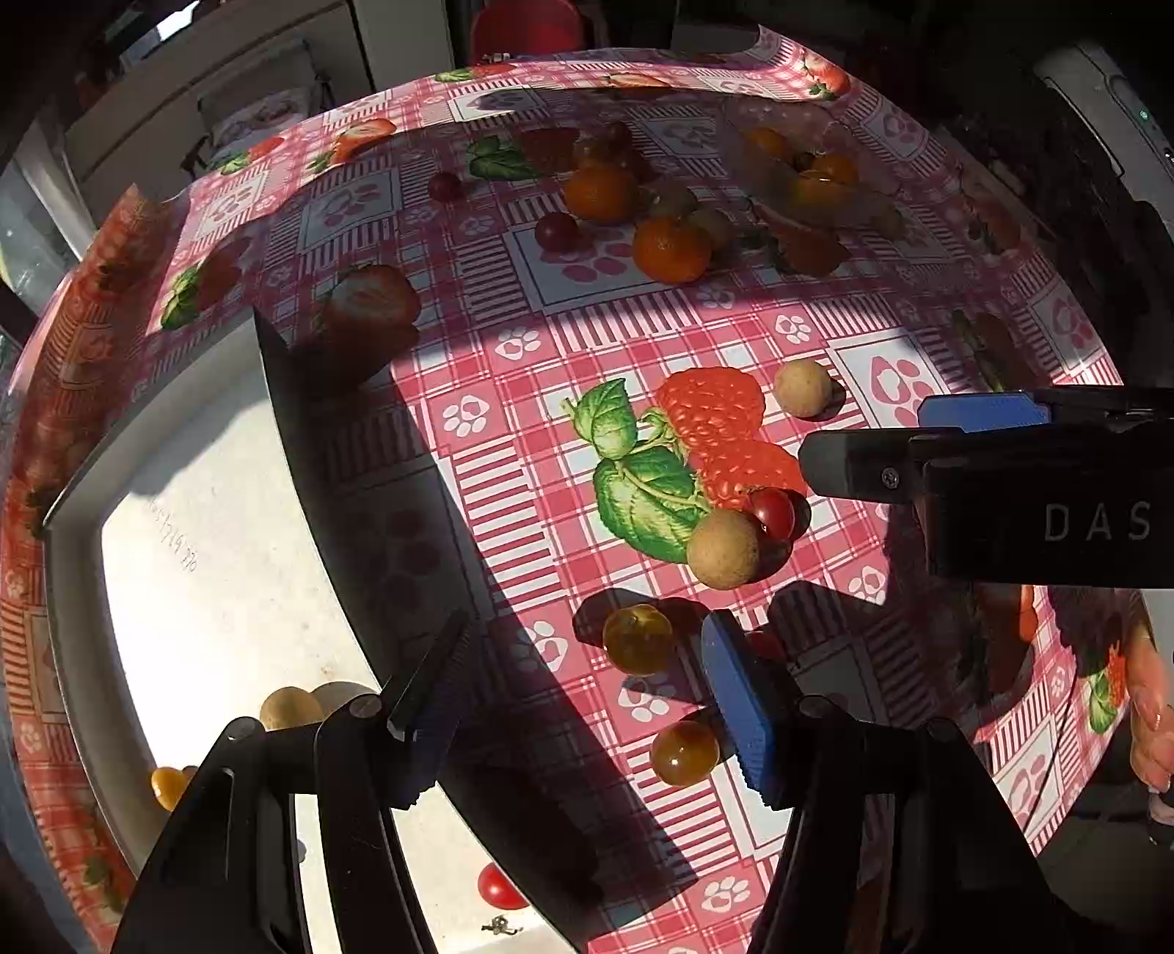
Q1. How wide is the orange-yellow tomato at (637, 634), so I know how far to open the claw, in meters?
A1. 0.022 m.

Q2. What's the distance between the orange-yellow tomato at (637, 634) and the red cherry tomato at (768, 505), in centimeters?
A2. 6.3 cm.

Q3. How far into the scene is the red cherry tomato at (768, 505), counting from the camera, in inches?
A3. 5.9 in.

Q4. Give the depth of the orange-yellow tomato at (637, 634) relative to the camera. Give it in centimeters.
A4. 13.4 cm.

